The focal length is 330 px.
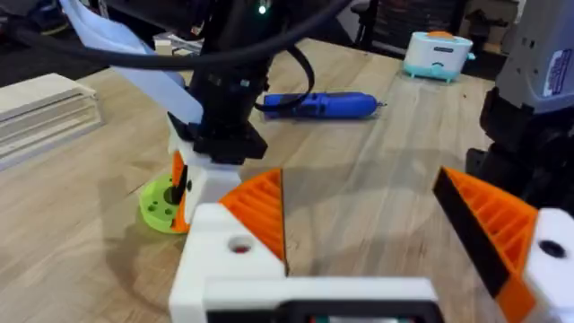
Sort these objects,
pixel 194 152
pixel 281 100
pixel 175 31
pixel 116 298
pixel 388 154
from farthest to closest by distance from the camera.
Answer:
pixel 281 100 → pixel 388 154 → pixel 116 298 → pixel 194 152 → pixel 175 31

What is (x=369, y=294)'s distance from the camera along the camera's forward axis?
4.02 inches

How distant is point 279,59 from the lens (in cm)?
79.9

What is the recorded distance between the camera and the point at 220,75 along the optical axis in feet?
0.82

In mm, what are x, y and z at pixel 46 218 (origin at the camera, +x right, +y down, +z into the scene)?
(-258, 58, 354)

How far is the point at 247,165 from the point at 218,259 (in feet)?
1.10

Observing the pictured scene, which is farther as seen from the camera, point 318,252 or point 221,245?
point 318,252

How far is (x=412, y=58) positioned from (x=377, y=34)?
3.534 ft

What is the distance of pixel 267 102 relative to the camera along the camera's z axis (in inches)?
21.51

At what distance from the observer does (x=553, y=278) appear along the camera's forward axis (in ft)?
0.41

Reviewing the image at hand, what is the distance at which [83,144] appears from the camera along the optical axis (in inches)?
18.24

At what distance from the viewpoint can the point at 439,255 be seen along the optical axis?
0.36m

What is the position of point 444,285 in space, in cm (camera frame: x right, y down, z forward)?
(16.3, 12.3, 33.2)

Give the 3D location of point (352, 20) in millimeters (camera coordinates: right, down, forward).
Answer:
(458, -979, 2213)

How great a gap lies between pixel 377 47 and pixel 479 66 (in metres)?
0.55

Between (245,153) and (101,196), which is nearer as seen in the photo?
(245,153)

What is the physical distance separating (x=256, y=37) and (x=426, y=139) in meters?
0.42

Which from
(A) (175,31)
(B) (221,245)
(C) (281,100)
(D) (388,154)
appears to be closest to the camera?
(B) (221,245)

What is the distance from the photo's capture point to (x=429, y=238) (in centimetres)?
38.1

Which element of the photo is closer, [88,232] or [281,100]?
[88,232]

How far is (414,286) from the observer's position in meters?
0.10

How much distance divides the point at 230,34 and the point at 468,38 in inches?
69.18

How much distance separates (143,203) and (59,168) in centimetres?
15.4
